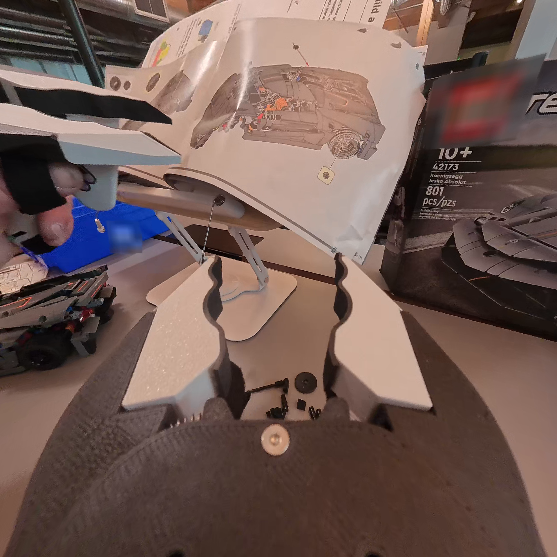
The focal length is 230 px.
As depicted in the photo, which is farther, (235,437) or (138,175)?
(138,175)

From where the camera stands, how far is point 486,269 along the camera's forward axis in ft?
0.910

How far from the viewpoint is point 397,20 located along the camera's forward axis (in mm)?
4948

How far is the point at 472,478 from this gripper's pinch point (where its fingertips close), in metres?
0.125

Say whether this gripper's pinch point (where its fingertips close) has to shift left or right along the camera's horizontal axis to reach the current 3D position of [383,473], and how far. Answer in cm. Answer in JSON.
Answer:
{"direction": "right", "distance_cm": 2.0}

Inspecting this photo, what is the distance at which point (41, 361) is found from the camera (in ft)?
0.931

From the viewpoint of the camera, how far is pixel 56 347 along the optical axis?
27.9 centimetres

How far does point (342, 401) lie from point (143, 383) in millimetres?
54

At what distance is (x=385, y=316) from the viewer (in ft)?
0.287

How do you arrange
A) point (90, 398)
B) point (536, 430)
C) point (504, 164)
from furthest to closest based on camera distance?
point (504, 164)
point (536, 430)
point (90, 398)

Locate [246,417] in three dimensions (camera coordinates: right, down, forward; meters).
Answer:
(-0.031, 0.135, 0.228)

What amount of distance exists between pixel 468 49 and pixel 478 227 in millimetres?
7549

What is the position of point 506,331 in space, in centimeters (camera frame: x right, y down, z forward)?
(28.2, 6.6, 29.0)

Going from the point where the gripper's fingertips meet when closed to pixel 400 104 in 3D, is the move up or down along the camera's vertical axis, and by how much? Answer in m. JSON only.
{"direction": "up", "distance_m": 0.147}

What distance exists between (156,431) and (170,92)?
37.1 centimetres

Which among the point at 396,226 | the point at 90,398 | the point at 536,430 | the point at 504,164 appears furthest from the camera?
the point at 396,226

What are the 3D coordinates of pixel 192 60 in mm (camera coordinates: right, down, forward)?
(-107, -271, 290)

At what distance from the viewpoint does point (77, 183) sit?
0.497 feet

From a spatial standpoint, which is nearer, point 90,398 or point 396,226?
point 90,398

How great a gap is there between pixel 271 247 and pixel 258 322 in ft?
0.765

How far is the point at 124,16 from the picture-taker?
395.8 centimetres

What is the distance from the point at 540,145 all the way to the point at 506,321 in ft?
0.654

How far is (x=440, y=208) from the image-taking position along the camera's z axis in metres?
0.271

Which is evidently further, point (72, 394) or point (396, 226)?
point (396, 226)

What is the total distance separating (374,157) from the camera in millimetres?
212

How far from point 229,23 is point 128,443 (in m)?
0.457

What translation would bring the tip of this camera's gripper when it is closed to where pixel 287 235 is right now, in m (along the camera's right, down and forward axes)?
(0.022, -0.088, 0.414)
